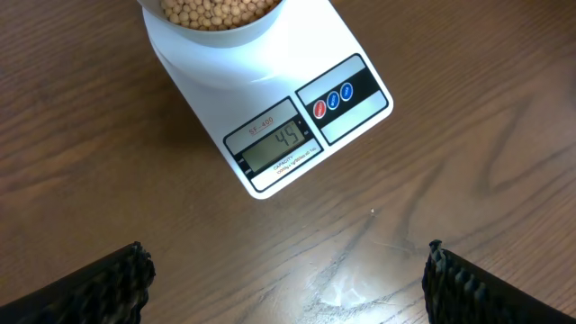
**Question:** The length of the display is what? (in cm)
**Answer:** Approximately 5.2 centimetres

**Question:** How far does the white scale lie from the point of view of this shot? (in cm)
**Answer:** Approximately 24.7 centimetres

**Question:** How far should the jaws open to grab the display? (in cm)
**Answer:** Approximately 1.9 centimetres

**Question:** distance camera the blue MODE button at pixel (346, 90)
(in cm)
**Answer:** Approximately 25.5 centimetres

